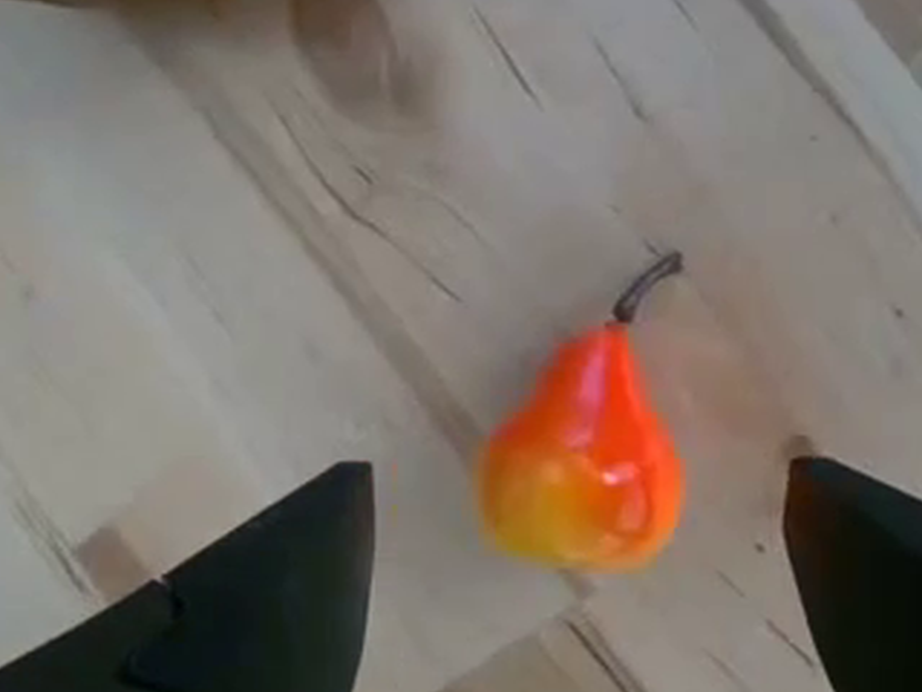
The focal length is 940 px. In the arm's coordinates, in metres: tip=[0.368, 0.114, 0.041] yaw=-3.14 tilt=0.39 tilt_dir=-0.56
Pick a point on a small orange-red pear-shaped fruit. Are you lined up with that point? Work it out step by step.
Small orange-red pear-shaped fruit: at (577, 465)
Going straight down, the gripper lands at: (657, 424)
Gap right in the image ≈ -0.011 m
Gap up in the image ≈ -0.006 m
Image right, in the arm's axes = (cos(yaw), sin(yaw)) = (cos(-3.14), sin(-3.14)) = (-1.000, -0.002)
Image up, in the arm's axes = (-sin(yaw), cos(yaw)) = (0.002, -1.000)
Move = gap right × image right + gap up × image up = -0.011 × (-1.000, -0.002) + (-0.006) × (0.002, -1.000) = (0.011, 0.006) m
New position = tip + move = (0.368, 0.114) + (0.011, 0.006) = (0.379, 0.120) m
Length of the move = √(0.011² + 0.006²) = 0.013 m
Lined up (within 0.02 m)? 0.013 < 0.02, so yes
